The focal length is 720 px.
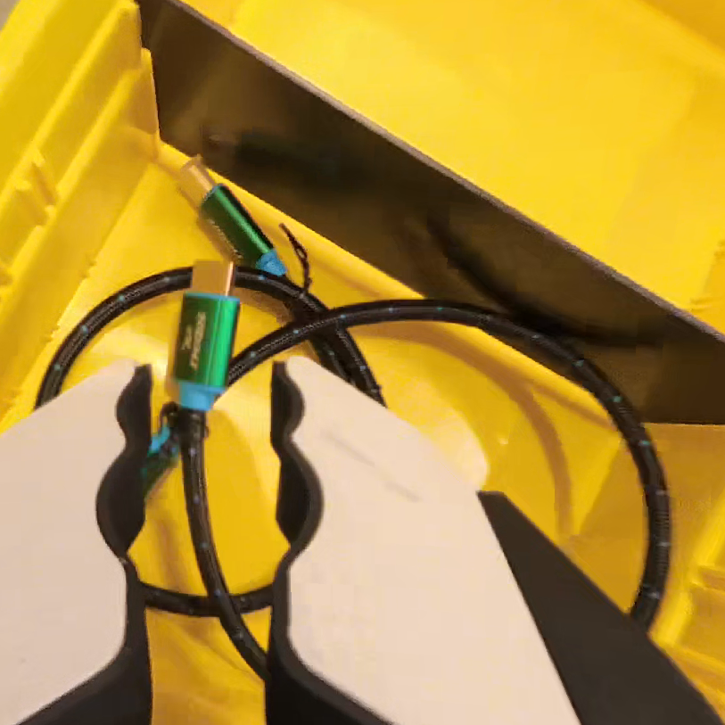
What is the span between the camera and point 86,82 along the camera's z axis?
14.9cm

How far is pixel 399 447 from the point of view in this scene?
0.346ft

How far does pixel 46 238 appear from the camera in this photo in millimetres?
166

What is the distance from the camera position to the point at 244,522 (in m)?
0.224

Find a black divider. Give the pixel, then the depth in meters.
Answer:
[473,245], 0.192 meters

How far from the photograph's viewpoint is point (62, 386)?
0.702 ft

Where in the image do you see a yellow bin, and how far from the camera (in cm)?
[11, 189], 13.8 cm

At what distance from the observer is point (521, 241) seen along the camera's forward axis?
0.178m

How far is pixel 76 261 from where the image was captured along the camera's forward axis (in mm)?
199
